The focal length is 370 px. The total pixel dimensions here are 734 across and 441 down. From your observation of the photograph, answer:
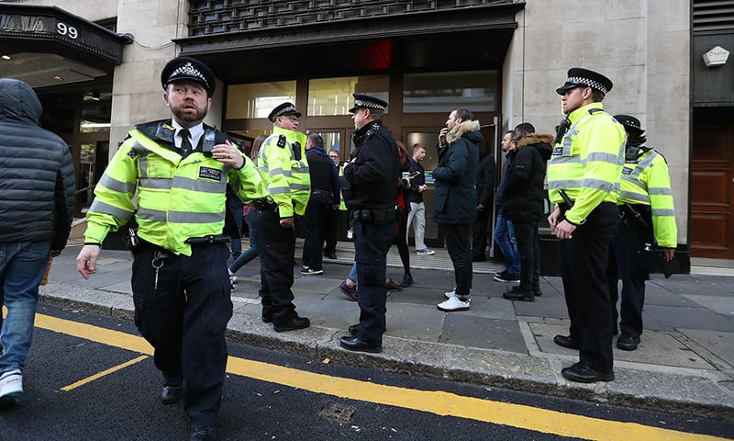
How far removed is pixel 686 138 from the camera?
587 centimetres

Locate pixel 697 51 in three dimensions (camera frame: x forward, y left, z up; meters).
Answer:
(6.27, -5.61, 2.85)

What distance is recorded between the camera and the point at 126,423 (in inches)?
80.8

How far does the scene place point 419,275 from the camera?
5711 millimetres

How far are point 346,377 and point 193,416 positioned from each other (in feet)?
3.59

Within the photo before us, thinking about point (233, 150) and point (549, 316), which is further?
point (549, 316)

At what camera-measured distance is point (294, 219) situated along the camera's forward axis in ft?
11.1

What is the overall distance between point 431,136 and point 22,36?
8075 mm

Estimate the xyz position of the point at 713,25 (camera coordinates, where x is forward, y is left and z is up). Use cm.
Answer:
(622, -582, 328)

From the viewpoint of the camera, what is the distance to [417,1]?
21.6ft

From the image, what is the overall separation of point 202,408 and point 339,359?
121 cm

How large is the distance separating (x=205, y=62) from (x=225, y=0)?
1.33 metres

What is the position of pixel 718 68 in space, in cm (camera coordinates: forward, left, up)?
(623, -592, 256)

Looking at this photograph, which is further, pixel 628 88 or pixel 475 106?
pixel 475 106

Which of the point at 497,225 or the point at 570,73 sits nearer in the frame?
the point at 570,73

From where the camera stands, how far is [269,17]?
7.41 meters

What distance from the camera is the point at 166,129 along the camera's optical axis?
1.99 m

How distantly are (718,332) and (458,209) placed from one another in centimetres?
257

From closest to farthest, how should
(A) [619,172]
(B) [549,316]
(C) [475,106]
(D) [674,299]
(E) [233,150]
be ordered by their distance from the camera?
(E) [233,150], (A) [619,172], (B) [549,316], (D) [674,299], (C) [475,106]

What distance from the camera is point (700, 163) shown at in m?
6.84

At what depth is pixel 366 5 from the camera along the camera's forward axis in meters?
6.77

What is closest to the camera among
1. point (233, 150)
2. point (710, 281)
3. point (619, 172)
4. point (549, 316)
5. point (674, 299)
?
point (233, 150)

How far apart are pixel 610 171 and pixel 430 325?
6.43ft
